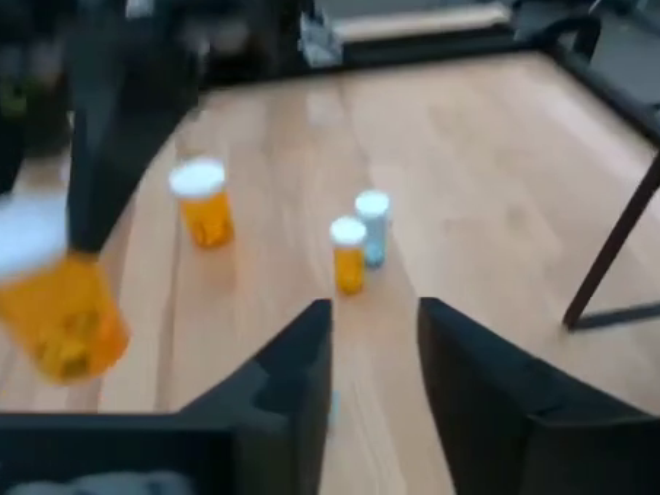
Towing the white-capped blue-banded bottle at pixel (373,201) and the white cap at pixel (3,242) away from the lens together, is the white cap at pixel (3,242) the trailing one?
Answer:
yes
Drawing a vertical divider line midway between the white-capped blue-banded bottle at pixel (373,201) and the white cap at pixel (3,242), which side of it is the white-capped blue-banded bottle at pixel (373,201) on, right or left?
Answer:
right
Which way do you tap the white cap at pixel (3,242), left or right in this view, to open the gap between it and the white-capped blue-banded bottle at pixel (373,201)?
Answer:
left
